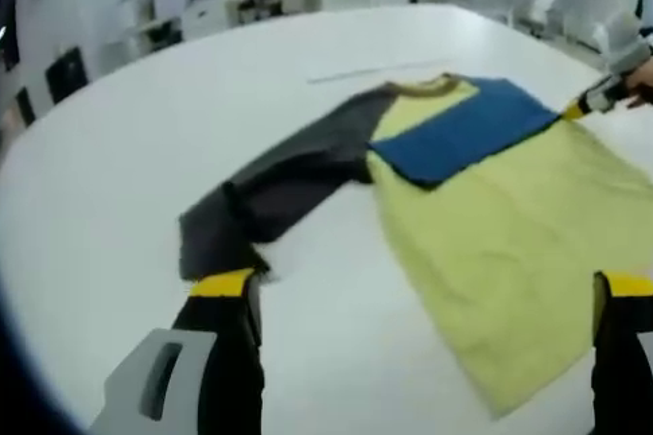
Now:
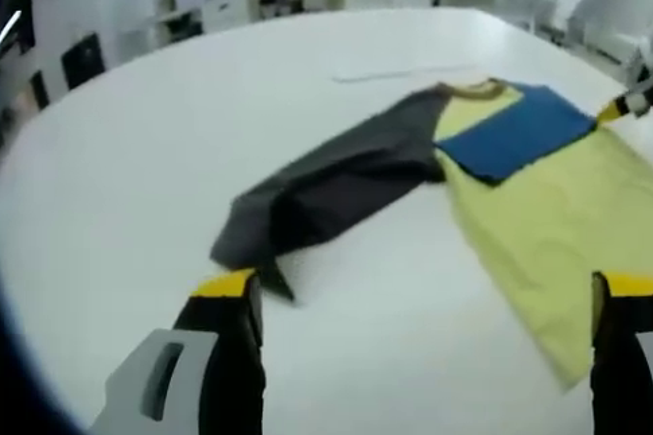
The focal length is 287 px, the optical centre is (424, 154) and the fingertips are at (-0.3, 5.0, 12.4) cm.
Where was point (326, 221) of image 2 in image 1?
[269, 225]
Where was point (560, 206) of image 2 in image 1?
[507, 210]
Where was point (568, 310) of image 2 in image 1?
[501, 329]
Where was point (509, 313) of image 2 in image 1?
[434, 332]
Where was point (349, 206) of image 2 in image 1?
[289, 209]
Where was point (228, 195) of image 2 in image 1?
[190, 199]
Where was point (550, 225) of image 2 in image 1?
[493, 231]
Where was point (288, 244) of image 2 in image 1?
[240, 247]
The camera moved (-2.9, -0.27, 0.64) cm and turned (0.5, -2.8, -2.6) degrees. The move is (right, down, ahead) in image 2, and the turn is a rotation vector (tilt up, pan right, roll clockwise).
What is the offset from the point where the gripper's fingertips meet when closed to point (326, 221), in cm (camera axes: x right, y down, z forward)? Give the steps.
Same point in image 1: (269, 225)
Lens distortion: too large to triangulate
Estimated depth ≈ 24.0 cm
Right of the camera ≈ -8.7 cm
Down from the camera ≈ 6.0 cm
Offset = (right, down, depth) - fingertips = (-8.7, 6.0, 24.0) - (-0.3, 5.0, 12.4) = (-8.4, 1.0, 11.6) cm
Between the fingers? no
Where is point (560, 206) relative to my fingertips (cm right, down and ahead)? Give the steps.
Same point in image 1: (507, 210)
Lens distortion: too large to triangulate
Estimated depth ≈ 28.0 cm
Right of the camera ≈ 14.6 cm
Down from the camera ≈ 5.6 cm
Offset = (right, down, depth) - fingertips = (14.6, 5.6, 28.0) - (-0.3, 5.0, 12.4) = (14.9, 0.6, 15.6) cm
Between the fingers? no
